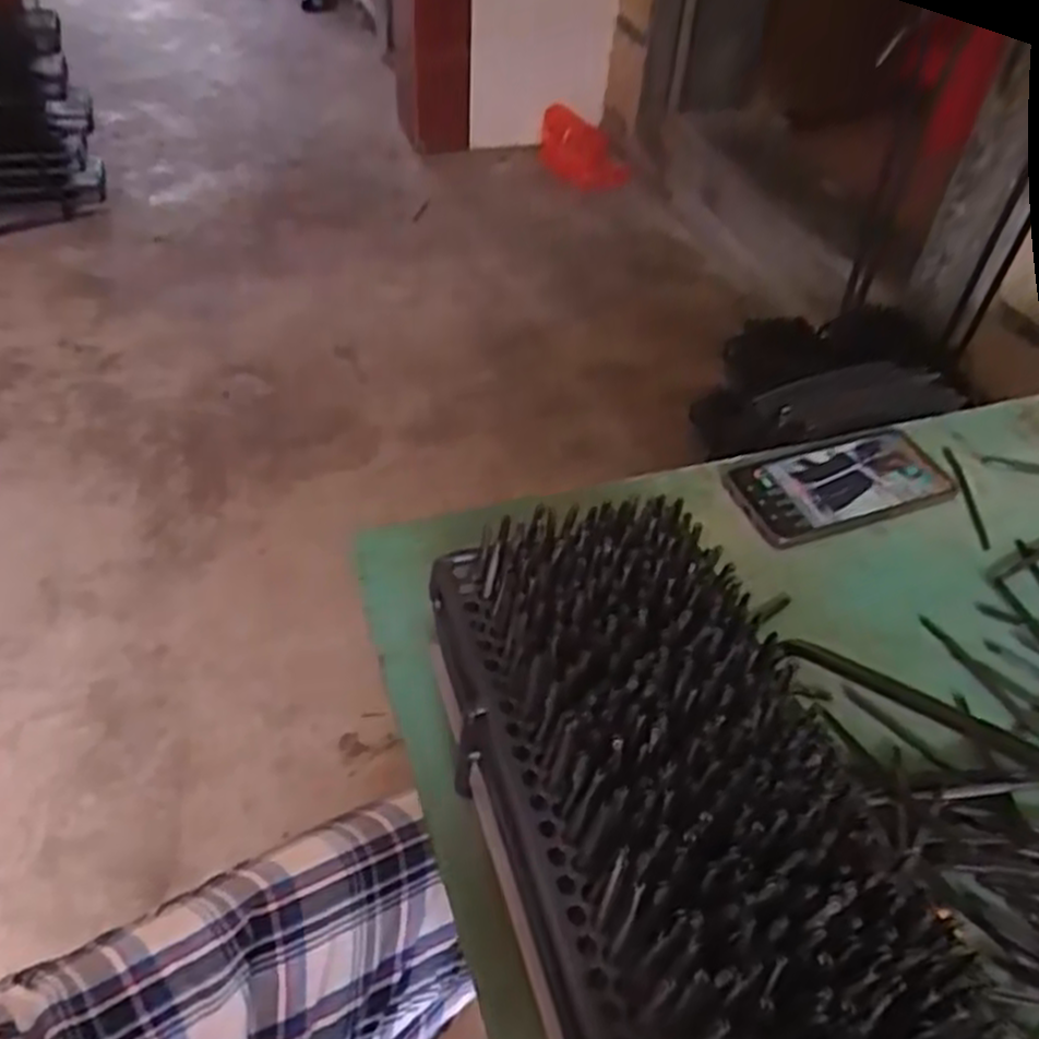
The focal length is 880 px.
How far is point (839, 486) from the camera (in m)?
0.637
